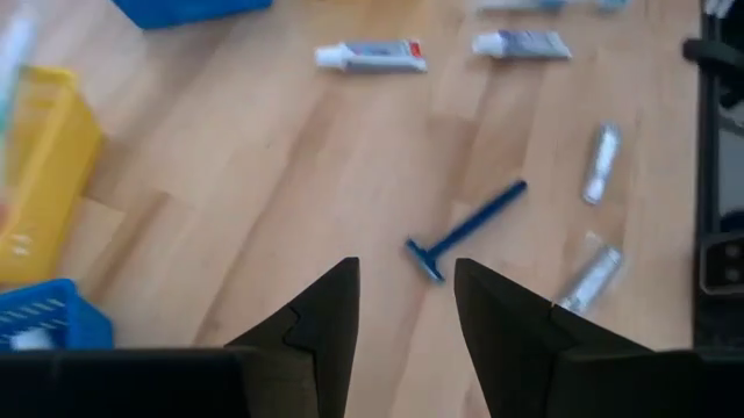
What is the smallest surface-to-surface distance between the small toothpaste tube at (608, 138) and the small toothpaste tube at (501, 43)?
~8.1 cm
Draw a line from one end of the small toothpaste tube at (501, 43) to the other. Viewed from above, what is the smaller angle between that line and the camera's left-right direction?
~7°
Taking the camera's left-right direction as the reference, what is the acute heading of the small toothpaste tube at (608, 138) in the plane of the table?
~65°
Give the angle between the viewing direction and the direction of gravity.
~23°
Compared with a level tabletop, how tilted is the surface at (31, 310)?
~75°
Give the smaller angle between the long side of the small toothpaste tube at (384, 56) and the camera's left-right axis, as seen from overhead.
~6°
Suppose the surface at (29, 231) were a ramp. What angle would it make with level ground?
~80°
